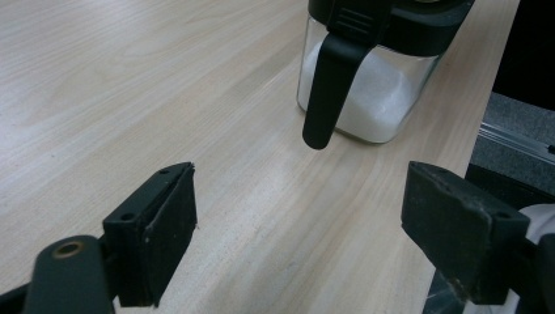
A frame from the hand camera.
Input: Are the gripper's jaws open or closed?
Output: The jaws are open, with a wide gap between them.
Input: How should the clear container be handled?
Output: Grip gently and keep it upright.
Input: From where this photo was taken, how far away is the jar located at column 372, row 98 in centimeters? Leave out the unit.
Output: 15.9
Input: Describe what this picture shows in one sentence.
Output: A black gripper's two jaws reach over a light wooden surface towards a clear container with a black top and white contents.
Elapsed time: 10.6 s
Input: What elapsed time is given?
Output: 10.6 s
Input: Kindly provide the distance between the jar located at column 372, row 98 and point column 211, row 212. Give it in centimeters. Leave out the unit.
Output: 10.8
